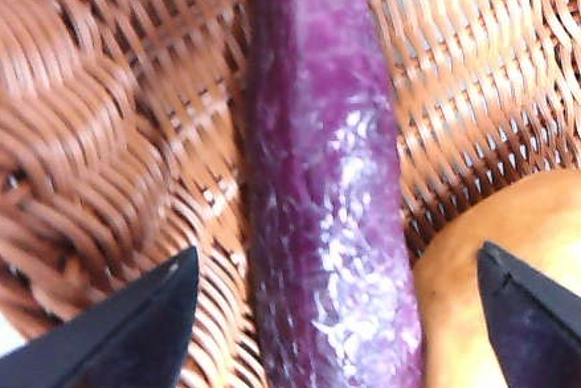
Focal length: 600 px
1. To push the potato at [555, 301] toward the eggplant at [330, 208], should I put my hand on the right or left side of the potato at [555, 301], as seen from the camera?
Right
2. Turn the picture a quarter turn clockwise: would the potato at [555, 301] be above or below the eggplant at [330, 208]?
Below
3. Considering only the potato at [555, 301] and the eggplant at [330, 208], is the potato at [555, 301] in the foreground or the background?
The foreground
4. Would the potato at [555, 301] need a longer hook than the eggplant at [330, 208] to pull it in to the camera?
No
